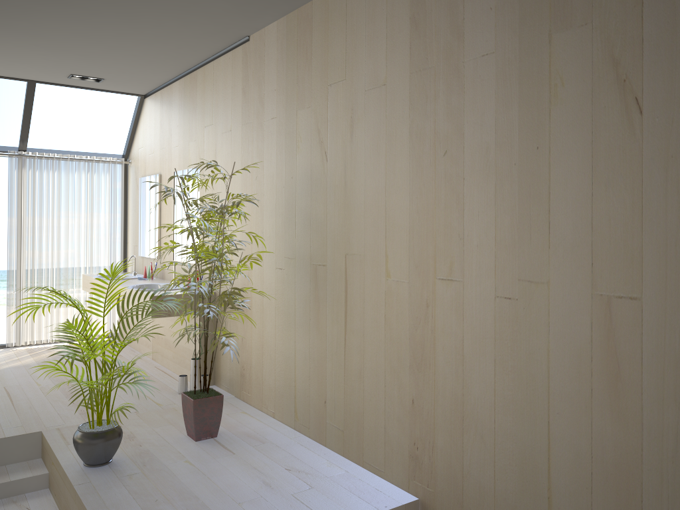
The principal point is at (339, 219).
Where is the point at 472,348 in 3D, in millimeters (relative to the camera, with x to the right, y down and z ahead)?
(588, 571, 2608)

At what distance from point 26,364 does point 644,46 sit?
18.7ft

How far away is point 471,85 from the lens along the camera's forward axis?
8.62 ft

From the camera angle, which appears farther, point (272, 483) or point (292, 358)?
point (292, 358)

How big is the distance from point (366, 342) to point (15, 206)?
15.6ft

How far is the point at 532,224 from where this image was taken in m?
2.36

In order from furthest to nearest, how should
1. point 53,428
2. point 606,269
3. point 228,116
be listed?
point 228,116 → point 53,428 → point 606,269

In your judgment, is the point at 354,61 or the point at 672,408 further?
the point at 354,61

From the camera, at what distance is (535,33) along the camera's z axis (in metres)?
2.36

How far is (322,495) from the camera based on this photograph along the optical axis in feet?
9.50

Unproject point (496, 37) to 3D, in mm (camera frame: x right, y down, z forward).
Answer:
(670, -781, 2519)

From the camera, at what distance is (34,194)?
20.8 feet

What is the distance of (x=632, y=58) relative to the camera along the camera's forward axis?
2.03 meters

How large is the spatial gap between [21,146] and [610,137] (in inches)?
241

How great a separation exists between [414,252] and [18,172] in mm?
5121

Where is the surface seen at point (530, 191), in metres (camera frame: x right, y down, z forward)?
(0.77, -0.11, 2.37)

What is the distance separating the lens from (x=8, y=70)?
215 inches

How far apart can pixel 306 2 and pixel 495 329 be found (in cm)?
240

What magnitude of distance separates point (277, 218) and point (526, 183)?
6.70 ft

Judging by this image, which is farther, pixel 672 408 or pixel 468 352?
pixel 468 352

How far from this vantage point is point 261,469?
10.5ft

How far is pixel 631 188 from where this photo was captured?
203cm

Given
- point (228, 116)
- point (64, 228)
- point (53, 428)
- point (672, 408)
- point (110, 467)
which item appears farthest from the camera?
point (64, 228)
